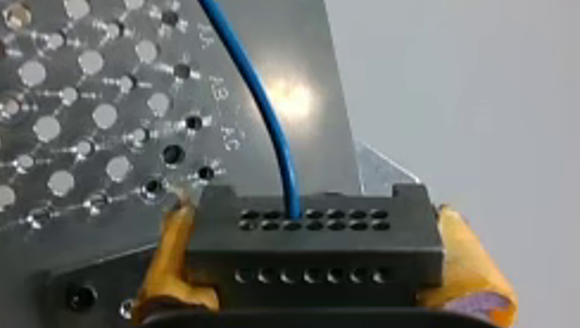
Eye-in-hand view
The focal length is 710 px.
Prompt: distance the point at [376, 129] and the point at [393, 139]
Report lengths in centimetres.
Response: 1.0 centimetres

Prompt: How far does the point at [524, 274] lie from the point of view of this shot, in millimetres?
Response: 351 millimetres

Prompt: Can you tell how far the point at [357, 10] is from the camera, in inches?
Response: 11.8 inches

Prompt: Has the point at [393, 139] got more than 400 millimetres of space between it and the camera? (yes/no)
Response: no

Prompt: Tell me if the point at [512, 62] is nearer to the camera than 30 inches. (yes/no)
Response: yes

